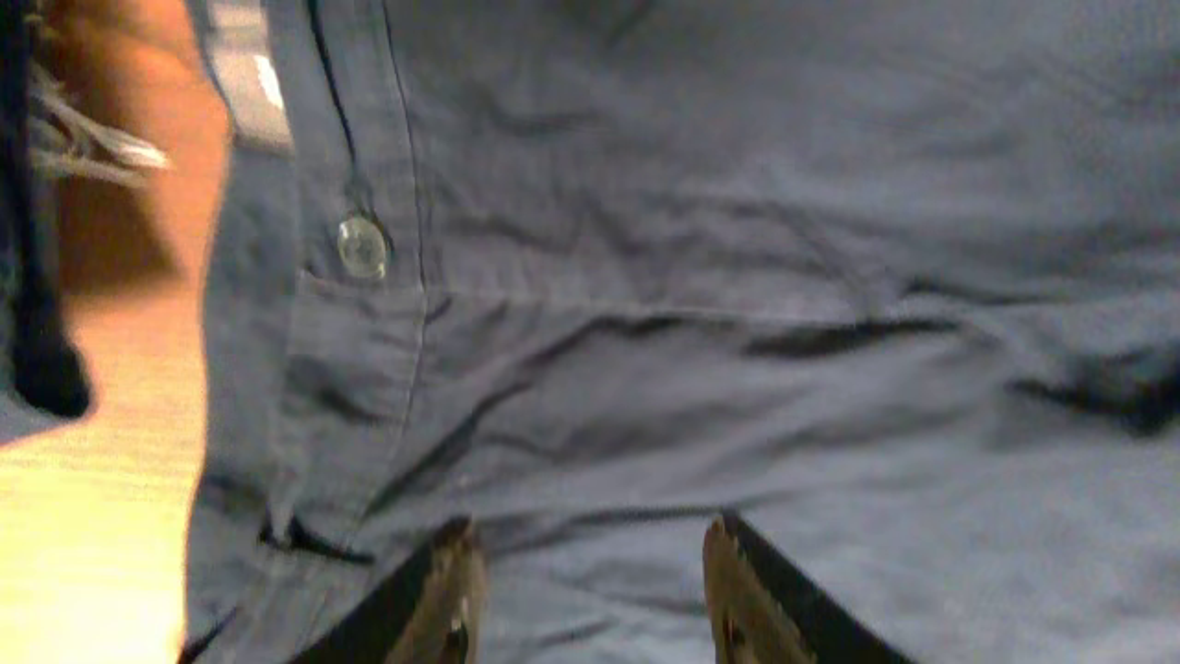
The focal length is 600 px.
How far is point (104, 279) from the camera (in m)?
0.183
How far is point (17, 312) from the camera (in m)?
0.137
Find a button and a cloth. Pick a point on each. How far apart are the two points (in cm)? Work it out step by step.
Button: at (362, 248), depth ~ 18.9 cm
Cloth: at (740, 277), depth ~ 20.2 cm
Offset in the image plane ~ 12.3 cm
Depth offset = 20.2 - 18.9 = 1.3 cm
Total distance = sqrt(offset in the image plane**2 + depth offset**2) = sqrt(12.3**2 + 1.3**2) = 12.4 cm
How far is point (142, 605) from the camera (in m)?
0.224
